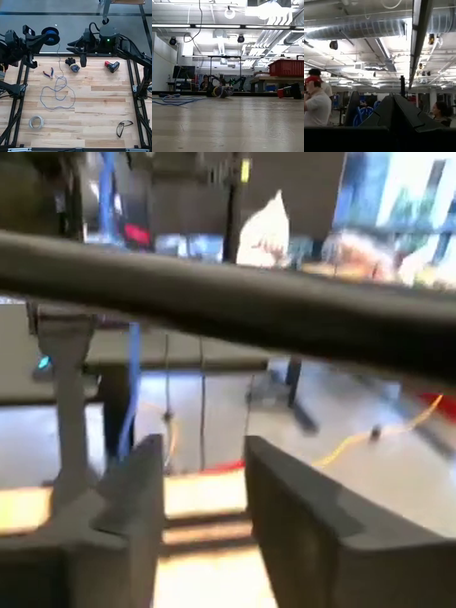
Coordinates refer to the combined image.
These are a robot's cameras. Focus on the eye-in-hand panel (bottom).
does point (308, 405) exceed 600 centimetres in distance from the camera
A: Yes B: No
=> B: No
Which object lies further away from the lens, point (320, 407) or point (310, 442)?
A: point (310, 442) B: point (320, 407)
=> B: point (320, 407)
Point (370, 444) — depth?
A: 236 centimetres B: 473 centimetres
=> A: 236 centimetres
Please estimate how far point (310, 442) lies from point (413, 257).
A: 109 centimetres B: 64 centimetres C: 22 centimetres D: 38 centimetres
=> A: 109 centimetres
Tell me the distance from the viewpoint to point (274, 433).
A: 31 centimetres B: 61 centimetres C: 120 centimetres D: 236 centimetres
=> D: 236 centimetres
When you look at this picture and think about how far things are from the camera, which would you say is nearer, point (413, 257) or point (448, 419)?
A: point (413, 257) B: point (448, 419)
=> A: point (413, 257)
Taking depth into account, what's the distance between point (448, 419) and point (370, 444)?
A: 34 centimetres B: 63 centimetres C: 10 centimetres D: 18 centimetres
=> B: 63 centimetres
